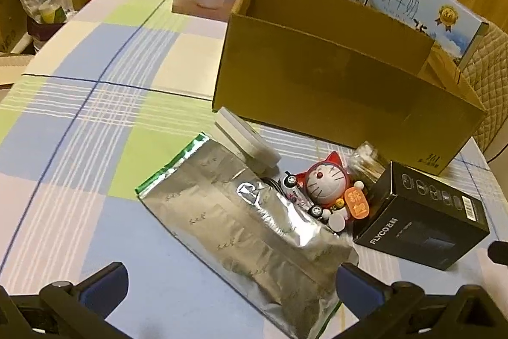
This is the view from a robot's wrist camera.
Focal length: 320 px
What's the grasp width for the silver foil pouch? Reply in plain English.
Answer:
To fit around the silver foil pouch, the fingers should spread 3.0 inches.
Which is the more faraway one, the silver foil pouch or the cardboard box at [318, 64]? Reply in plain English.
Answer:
Seen from the camera, of the silver foil pouch and the cardboard box at [318, 64] the further one is the cardboard box.
